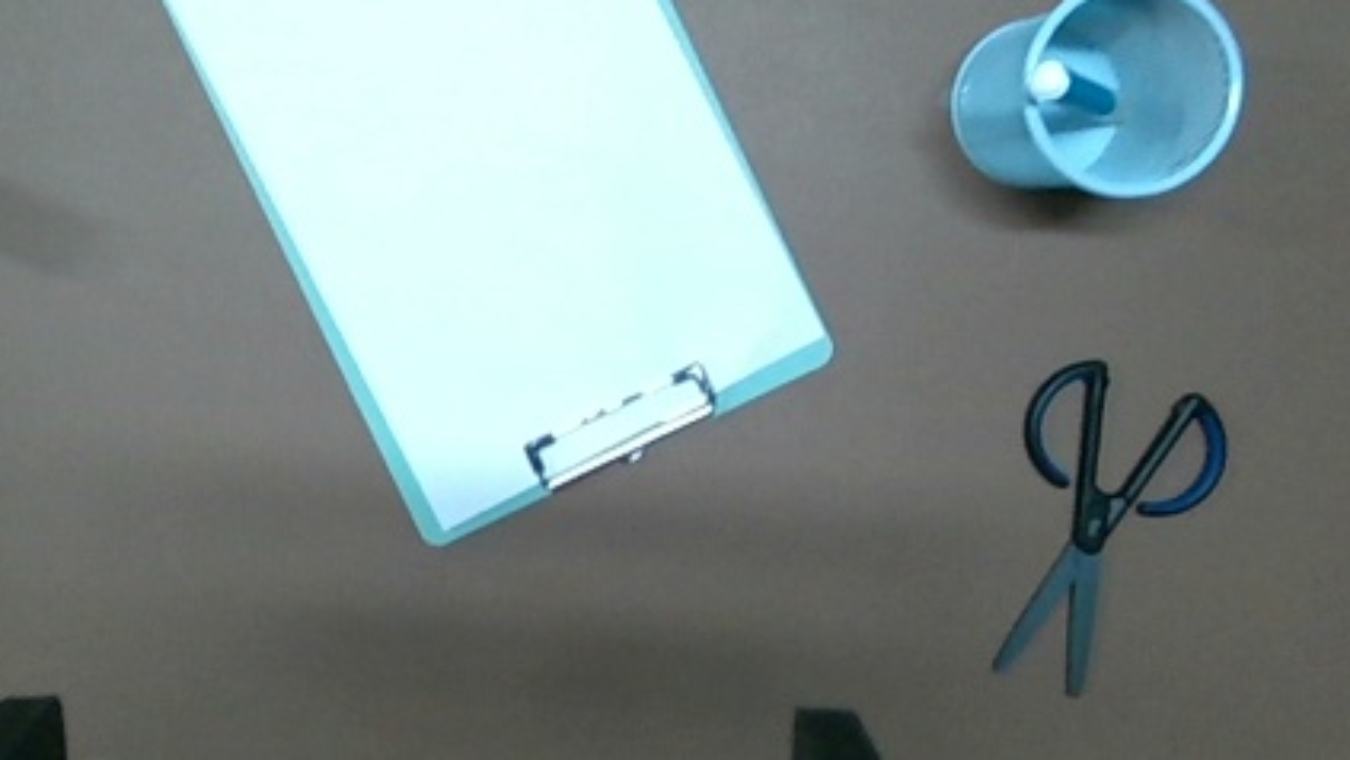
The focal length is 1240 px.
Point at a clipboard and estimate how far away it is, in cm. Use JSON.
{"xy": [445, 59], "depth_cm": 59.9}
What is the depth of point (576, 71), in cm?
59.8
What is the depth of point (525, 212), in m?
0.600
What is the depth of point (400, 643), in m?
0.611
